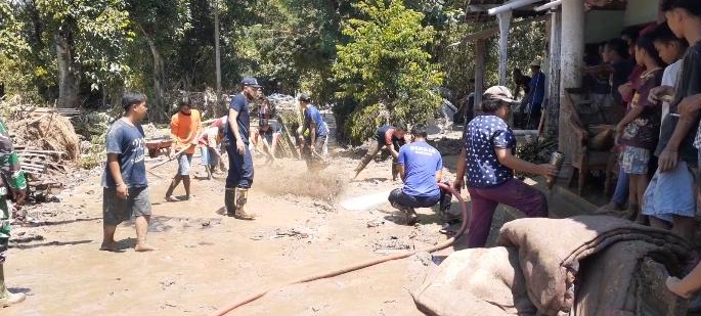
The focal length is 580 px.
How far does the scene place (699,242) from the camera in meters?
3.71

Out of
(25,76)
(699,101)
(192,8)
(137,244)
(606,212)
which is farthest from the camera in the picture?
(192,8)

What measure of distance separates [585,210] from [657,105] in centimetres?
165

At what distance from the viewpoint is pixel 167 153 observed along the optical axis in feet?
37.2

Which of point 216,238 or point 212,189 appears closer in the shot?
point 216,238

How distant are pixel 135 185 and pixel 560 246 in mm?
4190

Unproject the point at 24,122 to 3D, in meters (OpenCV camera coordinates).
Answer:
(-5.98, -0.66, 10.49)

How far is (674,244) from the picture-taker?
300 centimetres

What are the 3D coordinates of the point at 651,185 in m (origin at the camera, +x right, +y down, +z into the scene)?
(1.91, 0.17, 3.68)

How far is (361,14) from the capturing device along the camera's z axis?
15592mm

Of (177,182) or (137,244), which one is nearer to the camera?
(137,244)

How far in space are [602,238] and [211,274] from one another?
347cm

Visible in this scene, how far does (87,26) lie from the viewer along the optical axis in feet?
50.2

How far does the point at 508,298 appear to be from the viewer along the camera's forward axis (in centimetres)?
370

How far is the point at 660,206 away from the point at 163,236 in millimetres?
5164

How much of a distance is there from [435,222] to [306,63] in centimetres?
1271

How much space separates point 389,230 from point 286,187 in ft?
9.98

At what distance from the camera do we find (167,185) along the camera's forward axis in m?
10.1

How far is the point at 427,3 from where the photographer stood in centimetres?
1530

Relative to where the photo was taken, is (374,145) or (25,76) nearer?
(374,145)

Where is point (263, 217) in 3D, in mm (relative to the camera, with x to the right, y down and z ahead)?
(-1145, 781, 7584)

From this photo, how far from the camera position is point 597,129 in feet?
19.5

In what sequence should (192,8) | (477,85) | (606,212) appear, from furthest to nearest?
(192,8) > (477,85) > (606,212)
